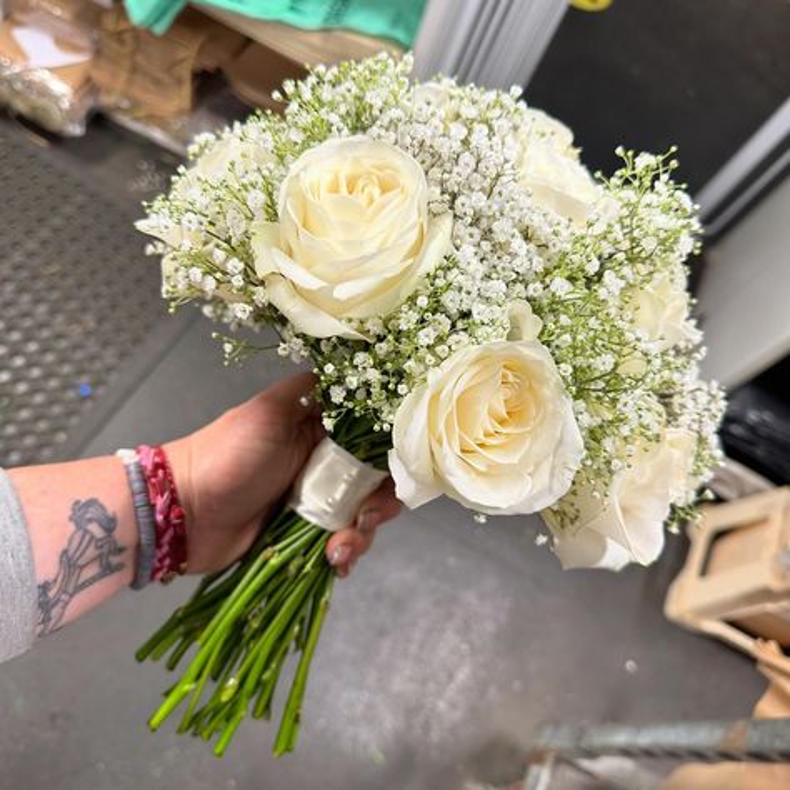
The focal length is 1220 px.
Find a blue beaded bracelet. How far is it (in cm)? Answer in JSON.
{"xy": [140, 519], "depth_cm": 57.5}
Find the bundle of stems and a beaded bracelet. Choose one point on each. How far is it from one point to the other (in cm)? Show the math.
Bundle of stems: pixel (254, 622), depth ≈ 56.2 cm
Beaded bracelet: pixel (164, 515), depth ≈ 57.6 cm
Offset in the image plane ≈ 6.5 cm
Depth offset = 57.6 - 56.2 = 1.4 cm
Distance = √(offset in the image plane² + depth offset²) = √(6.5² + 1.4²) = 6.6 cm
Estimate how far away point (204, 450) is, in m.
0.585
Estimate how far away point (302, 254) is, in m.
0.433
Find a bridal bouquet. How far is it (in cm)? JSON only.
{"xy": [434, 342], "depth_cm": 43.9}
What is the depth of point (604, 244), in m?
0.455
